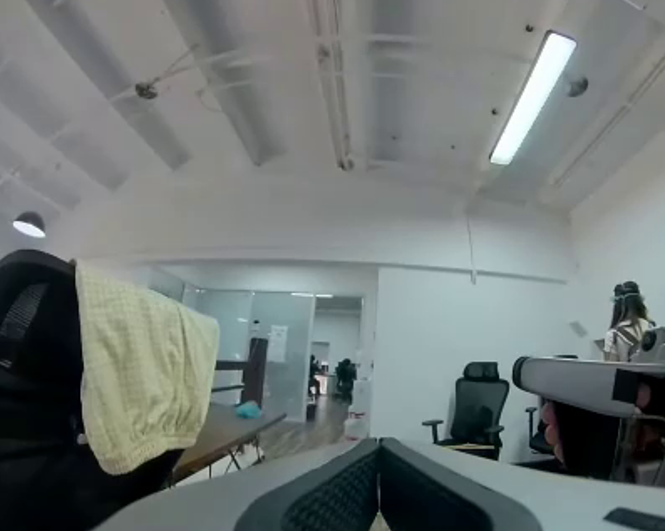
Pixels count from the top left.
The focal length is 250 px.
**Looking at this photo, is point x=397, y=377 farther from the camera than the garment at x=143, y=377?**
Yes

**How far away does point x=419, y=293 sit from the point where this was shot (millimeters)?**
2611mm

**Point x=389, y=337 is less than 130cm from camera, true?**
No

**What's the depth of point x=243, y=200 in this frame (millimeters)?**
3329mm

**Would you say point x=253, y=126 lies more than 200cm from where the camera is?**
Yes

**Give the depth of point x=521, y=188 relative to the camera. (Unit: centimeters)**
277.3cm

